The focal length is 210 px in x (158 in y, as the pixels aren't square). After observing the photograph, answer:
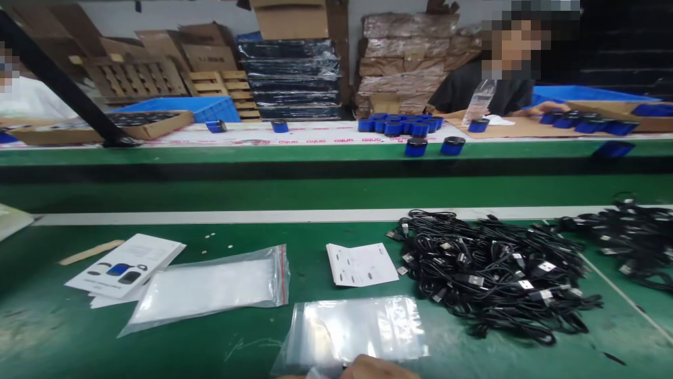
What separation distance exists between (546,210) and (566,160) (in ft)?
1.368

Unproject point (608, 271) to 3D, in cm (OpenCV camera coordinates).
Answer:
(39.5, 15.5, 26.4)

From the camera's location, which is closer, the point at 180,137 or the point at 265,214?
the point at 265,214

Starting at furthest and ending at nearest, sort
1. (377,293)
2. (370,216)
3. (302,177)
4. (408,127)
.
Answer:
(408,127) → (302,177) → (370,216) → (377,293)

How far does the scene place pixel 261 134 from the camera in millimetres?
840

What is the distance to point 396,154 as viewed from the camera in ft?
2.191

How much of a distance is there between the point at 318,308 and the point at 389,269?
0.382 ft

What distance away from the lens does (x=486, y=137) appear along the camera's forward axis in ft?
2.399

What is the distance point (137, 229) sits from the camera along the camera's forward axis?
410mm

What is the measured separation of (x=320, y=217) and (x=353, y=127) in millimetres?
635

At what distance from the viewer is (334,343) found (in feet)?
0.693

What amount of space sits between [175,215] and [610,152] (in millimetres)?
1163

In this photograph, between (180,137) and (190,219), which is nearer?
(190,219)

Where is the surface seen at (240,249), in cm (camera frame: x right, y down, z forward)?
(-15.7, 13.2, 34.7)

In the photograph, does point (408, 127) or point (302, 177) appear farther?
point (408, 127)

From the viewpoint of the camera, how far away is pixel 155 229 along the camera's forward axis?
0.405 m

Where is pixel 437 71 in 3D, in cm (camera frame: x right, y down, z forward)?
(125.6, -190.6, 271.7)

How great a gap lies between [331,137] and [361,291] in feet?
2.245

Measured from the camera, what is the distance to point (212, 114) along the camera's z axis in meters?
1.275

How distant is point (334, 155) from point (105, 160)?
0.715 meters

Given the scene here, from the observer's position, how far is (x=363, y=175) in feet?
2.164

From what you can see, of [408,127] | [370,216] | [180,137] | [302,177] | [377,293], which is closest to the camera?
[377,293]

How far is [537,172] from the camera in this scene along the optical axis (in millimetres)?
620
